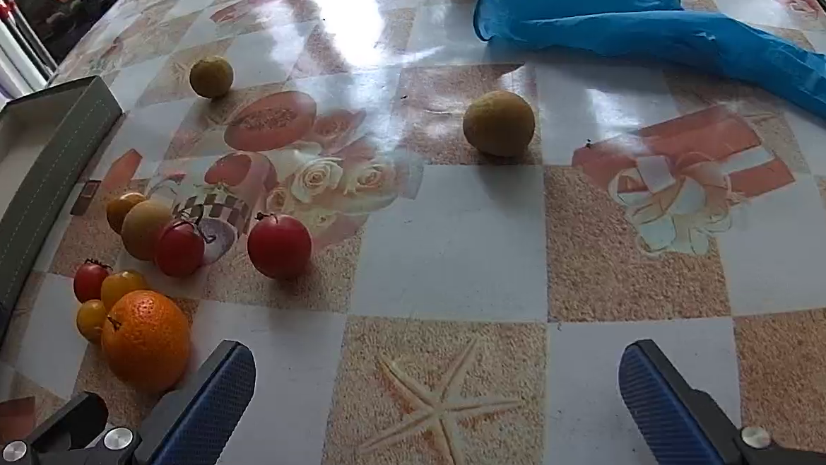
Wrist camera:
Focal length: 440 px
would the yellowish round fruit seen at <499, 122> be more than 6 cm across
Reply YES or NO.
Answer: NO
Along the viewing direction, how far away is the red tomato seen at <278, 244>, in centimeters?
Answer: 14.1 cm, roughly.
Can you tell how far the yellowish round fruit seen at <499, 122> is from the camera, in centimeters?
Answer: Approximately 15.4 cm.
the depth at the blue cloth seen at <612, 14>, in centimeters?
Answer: 17.9 cm from the camera.
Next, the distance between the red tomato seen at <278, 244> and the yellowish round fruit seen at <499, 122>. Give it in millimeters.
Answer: Around 89 mm.
